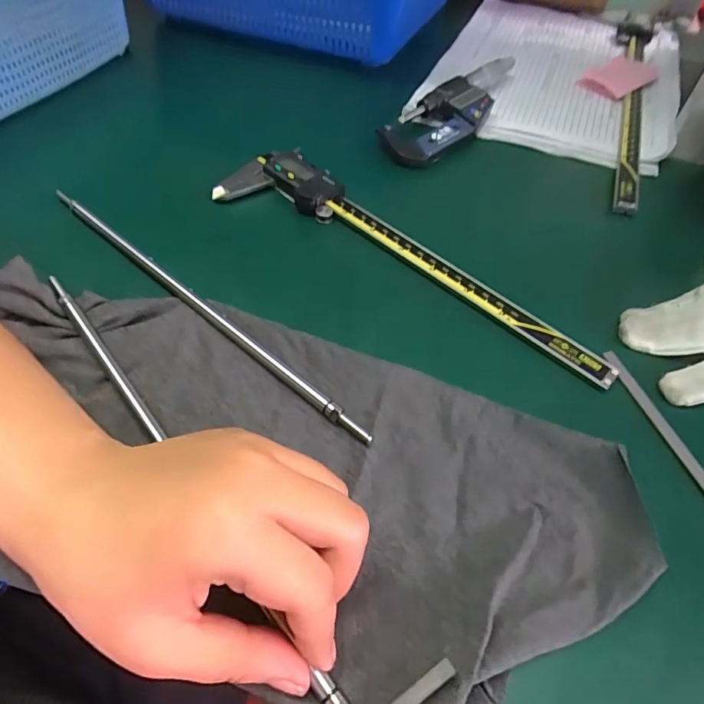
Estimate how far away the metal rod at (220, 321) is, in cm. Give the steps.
Edges: (55, 190), (370, 441)
Actual span ≈ 23.0 cm
Apparent span = √((370 − 55)² + (441 − 190)²) = 403 px
Focal length ≈ 480 px
Depth = focal length × actual span ÷ apparent span = 480 × 23.0 ÷ 403 = 27.4 cm
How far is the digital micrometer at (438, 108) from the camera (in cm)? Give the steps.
Edges: (384, 148), (514, 62)
Actual span ≈ 13.2 cm
Apparent span = √((514 − 384)² + (148 − 62)²) = 156 px
Depth = focal length × actual span ÷ apparent span = 480 × 13.2 ÷ 156 = 40.6 cm
